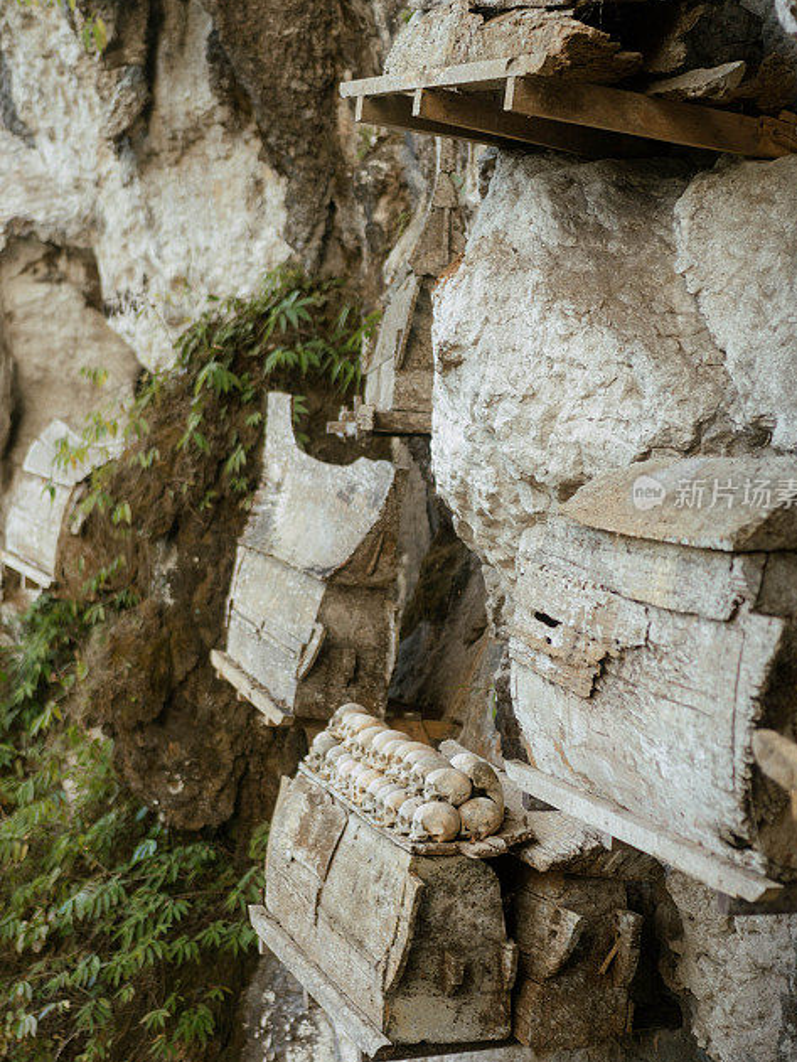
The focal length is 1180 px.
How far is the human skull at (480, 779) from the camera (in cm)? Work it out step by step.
Opposite edges: (456, 753), (503, 808)
Actual span ≈ 23.3 cm
Span in pixels = √((503 − 456)² + (808 − 753)²) = 72 px
Depth = focal length × actual span / span in pixels = 1180 × 23.3 / 72 = 381.9 cm
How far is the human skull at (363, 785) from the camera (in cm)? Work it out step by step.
Opposite edges: (364, 764), (364, 810)
Actual span ≈ 15.5 cm
Span in pixels = 810 − 764 = 46 px
Depth = focal length × actual span / span in pixels = 1180 × 15.5 / 46 = 397.6 cm
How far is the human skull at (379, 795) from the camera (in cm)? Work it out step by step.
Opposite edges: (384, 774), (370, 811)
Actual span ≈ 12.9 cm
Span in pixels = √((384 − 370)² + (811 − 774)²) = 40 px
Depth = focal length × actual span / span in pixels = 1180 × 12.9 / 40 = 380.6 cm
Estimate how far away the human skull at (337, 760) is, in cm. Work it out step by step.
Opposite edges: (336, 745), (336, 781)
Actual span ≈ 13.1 cm
Span in pixels = 781 − 745 = 36 px
Depth = focal length × actual span / span in pixels = 1180 × 13.1 / 36 = 429.4 cm
